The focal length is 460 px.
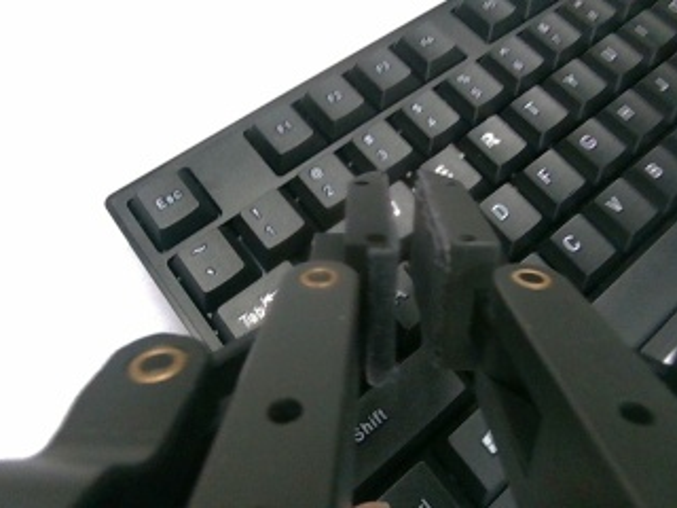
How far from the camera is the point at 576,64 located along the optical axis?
0.465 ft

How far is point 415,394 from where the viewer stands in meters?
0.105

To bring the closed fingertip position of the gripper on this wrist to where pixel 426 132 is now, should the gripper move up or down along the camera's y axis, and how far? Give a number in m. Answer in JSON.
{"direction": "up", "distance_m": 0.031}

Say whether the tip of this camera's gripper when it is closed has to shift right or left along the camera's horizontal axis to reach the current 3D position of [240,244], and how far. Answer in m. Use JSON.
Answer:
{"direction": "left", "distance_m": 0.038}

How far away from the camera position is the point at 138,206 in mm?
125

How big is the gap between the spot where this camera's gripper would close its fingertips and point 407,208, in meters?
0.012

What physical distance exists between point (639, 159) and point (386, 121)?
0.078 m

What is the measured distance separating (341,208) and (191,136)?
65 mm

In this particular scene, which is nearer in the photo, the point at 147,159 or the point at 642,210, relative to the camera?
the point at 642,210

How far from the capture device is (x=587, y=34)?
0.489ft

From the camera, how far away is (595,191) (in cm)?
12.9

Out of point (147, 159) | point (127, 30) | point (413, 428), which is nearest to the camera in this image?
point (413, 428)

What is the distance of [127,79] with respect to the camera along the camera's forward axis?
6.58 inches

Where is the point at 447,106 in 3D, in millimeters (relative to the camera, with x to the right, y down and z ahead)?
(33, -44, 136)

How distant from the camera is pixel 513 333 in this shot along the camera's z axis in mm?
62

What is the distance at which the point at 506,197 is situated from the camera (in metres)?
0.124

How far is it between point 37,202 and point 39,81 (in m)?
0.049

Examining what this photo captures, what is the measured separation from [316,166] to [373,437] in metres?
0.072

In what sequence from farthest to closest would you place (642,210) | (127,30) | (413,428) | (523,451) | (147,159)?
(127,30) → (147,159) → (642,210) → (413,428) → (523,451)

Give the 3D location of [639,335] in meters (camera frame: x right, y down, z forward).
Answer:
(0.077, 0.021, 0.111)

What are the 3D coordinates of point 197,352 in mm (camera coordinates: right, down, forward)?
(-19, 13, 63)

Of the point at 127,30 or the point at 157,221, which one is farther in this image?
the point at 127,30

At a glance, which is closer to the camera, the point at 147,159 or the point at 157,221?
the point at 157,221

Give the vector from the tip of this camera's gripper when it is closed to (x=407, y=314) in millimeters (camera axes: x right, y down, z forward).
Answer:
(4, 19, 0)

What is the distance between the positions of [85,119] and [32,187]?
29 millimetres

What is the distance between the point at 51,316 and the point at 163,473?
10.6 cm

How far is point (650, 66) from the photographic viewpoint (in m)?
0.147
